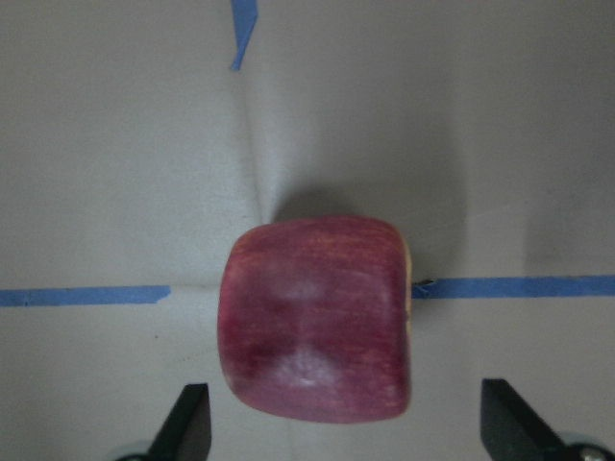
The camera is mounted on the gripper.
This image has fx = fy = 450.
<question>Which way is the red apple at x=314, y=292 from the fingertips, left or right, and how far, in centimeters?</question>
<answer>Left 1.0 centimeters.</answer>
